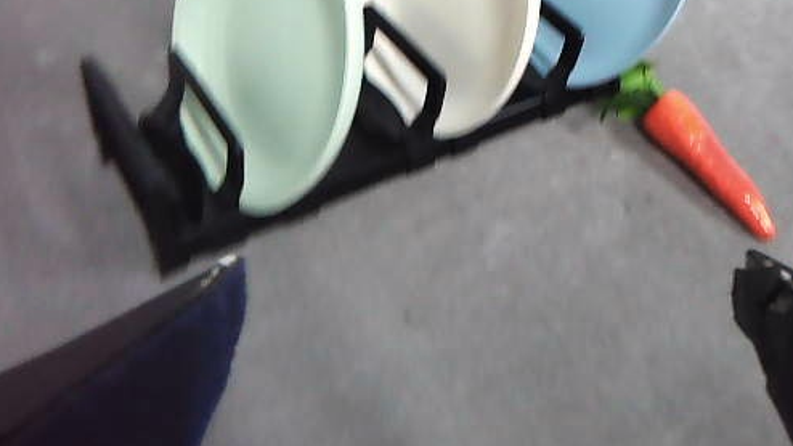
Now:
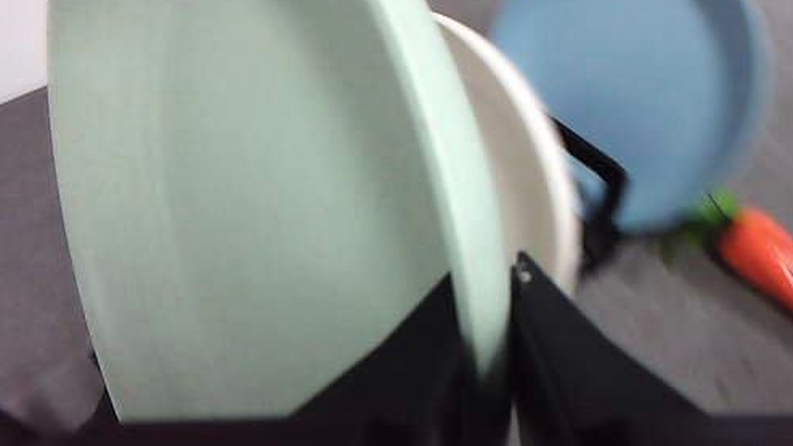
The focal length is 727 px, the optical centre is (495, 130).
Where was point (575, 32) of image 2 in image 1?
out of view
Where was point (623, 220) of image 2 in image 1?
[572, 77]
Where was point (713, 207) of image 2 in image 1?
[643, 80]
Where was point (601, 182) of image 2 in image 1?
[562, 44]
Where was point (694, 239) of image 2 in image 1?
[628, 111]
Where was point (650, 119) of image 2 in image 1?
[609, 6]
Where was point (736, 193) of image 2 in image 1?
[666, 93]
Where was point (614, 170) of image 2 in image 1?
[574, 31]
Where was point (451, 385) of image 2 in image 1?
on the gripper
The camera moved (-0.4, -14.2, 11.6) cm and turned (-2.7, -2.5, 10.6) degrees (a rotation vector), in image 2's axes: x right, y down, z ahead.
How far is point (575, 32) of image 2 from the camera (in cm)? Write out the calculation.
Match in image 1: out of view, so can't triangulate
Estimated depth ≈ 50.5 cm
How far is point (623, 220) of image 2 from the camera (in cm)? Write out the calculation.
Match in image 1: (572, 77)
Lens distortion: small
With the camera's turn undone = (572, 77) rotated by (2.7, 2.5, -10.6) degrees = (590, 26)
Disparity in y = 26 - 220 = -194 px
Pixels from centre = 26 - 130 = -104 px
Depth = (focal length * move down - pixels from centre * move ahead) / disparity = (727 * (-14.2) - (-104) * 11.6) / (-194) = (-10323.4 - (-1206.4)) / (-194) = -9117 / (-194) = 47.0 cm
